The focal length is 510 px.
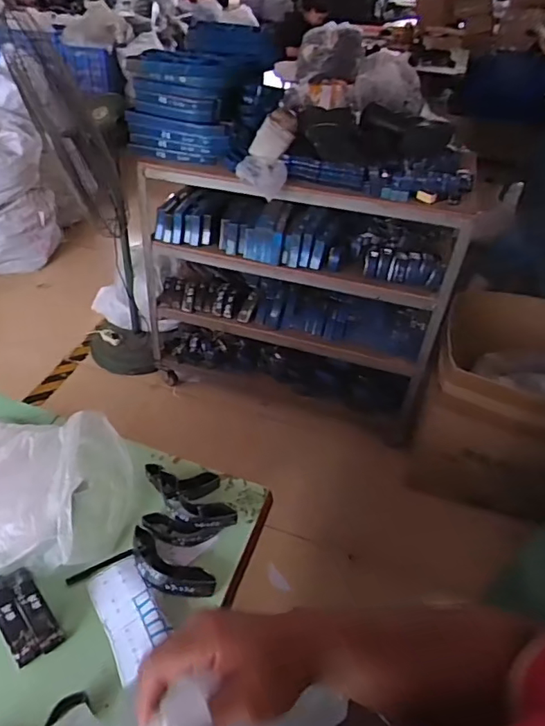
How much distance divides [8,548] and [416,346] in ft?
4.593

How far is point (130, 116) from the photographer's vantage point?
1.665 meters

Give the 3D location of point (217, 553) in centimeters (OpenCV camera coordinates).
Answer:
(-10.0, 34.7, 93.4)

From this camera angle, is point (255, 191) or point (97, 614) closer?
point (97, 614)

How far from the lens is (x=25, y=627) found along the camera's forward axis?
2.570ft

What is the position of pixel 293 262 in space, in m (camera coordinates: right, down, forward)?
(0.072, -0.344, 1.755)

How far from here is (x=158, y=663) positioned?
308mm

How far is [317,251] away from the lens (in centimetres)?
172.5

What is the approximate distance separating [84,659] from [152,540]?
21.0 cm

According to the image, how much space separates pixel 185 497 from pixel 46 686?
1.205 ft

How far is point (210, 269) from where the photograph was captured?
7.537 feet

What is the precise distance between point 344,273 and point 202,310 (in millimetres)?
638

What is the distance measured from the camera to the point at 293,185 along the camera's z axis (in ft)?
5.254

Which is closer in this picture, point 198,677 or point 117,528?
point 198,677

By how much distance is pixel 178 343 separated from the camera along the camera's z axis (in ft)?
7.609

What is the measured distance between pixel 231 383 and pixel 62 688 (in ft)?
5.299

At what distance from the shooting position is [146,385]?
7.935ft

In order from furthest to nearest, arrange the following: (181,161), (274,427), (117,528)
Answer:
(274,427) → (181,161) → (117,528)

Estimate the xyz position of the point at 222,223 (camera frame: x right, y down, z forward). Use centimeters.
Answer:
(-17.9, -50.0, 182.3)

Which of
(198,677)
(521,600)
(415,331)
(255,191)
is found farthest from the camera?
(415,331)

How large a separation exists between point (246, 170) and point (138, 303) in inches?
40.07

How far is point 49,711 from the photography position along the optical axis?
0.731 meters

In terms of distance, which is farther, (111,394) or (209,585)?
(111,394)
